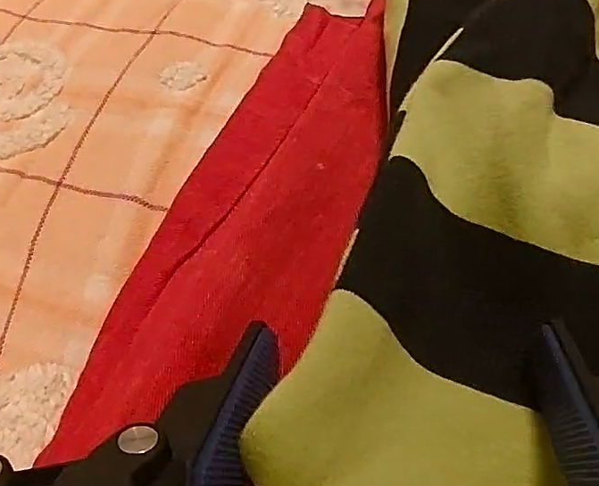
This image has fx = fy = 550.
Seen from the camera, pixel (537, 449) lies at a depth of 9.2 centimeters.
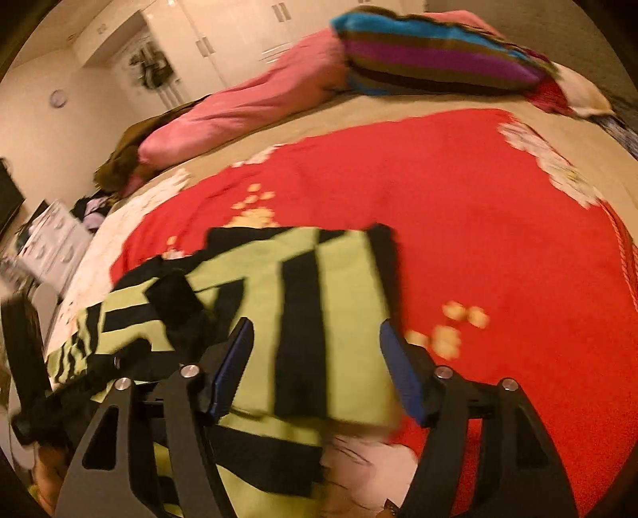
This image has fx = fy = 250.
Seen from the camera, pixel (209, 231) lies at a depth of 31.5 centimeters.
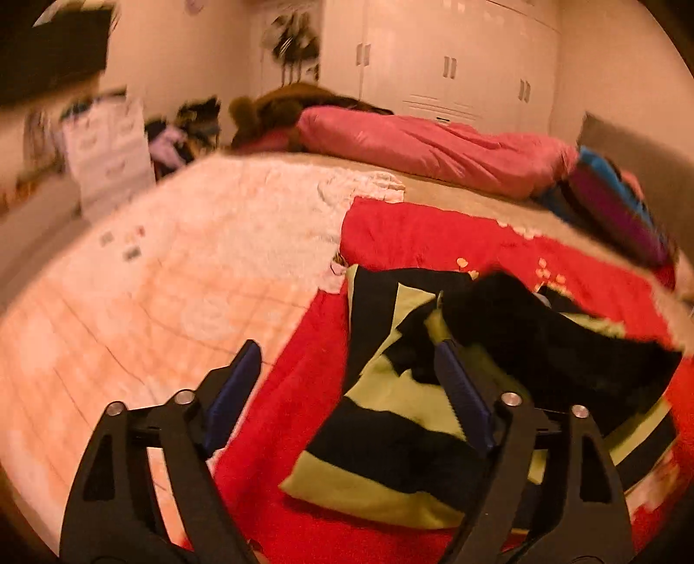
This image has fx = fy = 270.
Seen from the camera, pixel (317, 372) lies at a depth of 21.2 centimeters.
